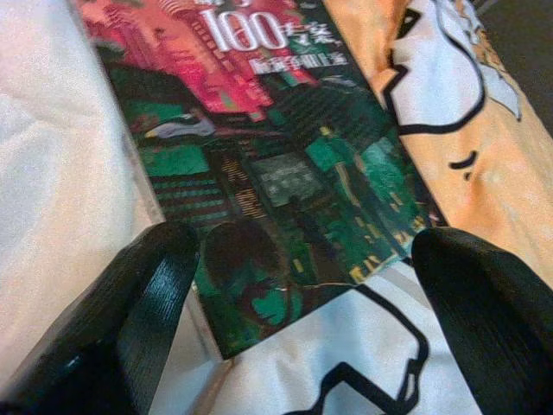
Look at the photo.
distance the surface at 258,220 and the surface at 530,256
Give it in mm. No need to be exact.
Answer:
172 millimetres
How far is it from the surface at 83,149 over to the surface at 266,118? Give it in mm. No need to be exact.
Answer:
77 millimetres
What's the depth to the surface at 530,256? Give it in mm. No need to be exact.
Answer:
207 millimetres
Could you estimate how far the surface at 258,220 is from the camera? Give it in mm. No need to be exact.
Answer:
141 millimetres
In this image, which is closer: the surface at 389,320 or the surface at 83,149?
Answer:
The surface at 83,149
